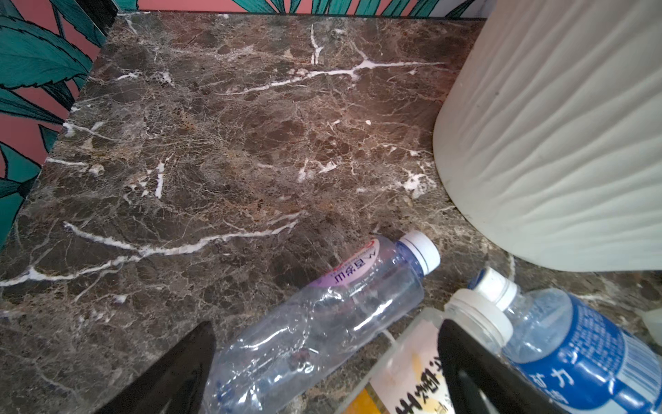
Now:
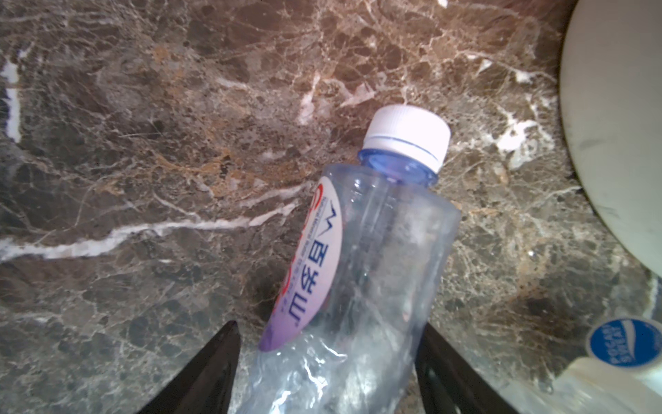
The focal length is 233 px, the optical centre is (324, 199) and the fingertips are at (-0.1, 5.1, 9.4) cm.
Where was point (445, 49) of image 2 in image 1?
[371, 143]
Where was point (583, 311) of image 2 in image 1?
[469, 277]
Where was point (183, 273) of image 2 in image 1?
[235, 260]
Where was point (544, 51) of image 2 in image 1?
[423, 140]
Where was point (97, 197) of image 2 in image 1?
[194, 222]
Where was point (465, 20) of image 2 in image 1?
[380, 129]
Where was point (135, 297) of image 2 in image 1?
[209, 274]
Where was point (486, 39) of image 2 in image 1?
[392, 137]
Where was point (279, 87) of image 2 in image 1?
[288, 165]
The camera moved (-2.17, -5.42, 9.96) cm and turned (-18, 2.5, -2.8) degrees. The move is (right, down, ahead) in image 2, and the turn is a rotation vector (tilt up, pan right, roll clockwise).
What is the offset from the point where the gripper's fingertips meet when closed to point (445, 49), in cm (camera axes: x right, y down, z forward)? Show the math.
In image 1: (371, 143)
Lens distortion: small
Corrected for the turn = (371, 143) rotated by (18, -2.5, 2.8) degrees = (371, 60)
Shift in x = 371 − 445 = -74 px
Pixels from centre = 371 − 324 = 47 px
Depth = (focal length × move right − pixels from centre × move ahead) / shift = (233 × (-2.17) − 47 × 9.96) / (-74) = (-505.61 − 468.12) / (-74) = -973.73 / (-74) = 13.2 cm
Right of the camera ≈ 6.9 cm
Down from the camera ≈ -8.0 cm
From the fingertips = (right, down, depth) − fingertips = (6.9, -8.0, 13.2) − (-0.1, 5.1, 9.4) = (7.0, -13.1, 3.8) cm
Is that point where the fingertips would close? no
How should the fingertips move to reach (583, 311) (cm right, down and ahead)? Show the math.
In image 1: (469, 277)
Lens distortion: small
Corrected for the turn = (469, 277) rotated by (18, -2.5, 2.8) degrees = (446, 206)
Shift in x = 446 − 583 = -137 px
Pixels from centre = 446 − 324 = 122 px
Depth = (focal length × move right − pixels from centre × move ahead) / shift = (233 × (-2.17) − 122 × 9.96) / (-137) = (-505.61 − 1215.12) / (-137) = -1720.73 / (-137) = 12.6 cm
Right of the camera ≈ 14.1 cm
Down from the camera ≈ 5.7 cm
From the fingertips = (right, down, depth) − fingertips = (14.1, 5.7, 12.6) − (-0.1, 5.1, 9.4) = (14.2, 0.6, 3.2) cm
Is that point where the fingertips would close? no
